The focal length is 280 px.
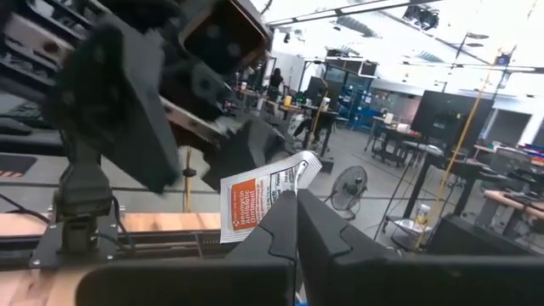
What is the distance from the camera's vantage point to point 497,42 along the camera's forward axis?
4137 millimetres

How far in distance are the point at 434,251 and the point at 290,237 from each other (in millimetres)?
2556

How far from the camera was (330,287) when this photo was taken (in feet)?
0.21

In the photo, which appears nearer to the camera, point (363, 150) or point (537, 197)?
point (537, 197)

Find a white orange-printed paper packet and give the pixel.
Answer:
[265,192]

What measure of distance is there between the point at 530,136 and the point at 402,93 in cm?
192.5

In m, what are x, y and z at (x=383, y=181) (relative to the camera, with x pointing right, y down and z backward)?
(1.894, 0.451, -4.552)

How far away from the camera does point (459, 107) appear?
2.20 metres

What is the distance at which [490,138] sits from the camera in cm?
438.0

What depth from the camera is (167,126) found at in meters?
0.12

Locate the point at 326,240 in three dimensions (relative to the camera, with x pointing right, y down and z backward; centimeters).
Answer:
(1.4, 2.1, -6.7)

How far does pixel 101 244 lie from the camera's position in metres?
0.52

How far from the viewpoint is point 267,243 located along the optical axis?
6.4cm

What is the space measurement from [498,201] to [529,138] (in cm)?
290.6

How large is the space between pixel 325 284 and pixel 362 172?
10.286 feet

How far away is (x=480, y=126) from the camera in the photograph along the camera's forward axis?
2058 mm

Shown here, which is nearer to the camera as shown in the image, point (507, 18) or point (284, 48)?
point (507, 18)

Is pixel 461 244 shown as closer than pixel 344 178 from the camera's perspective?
Yes
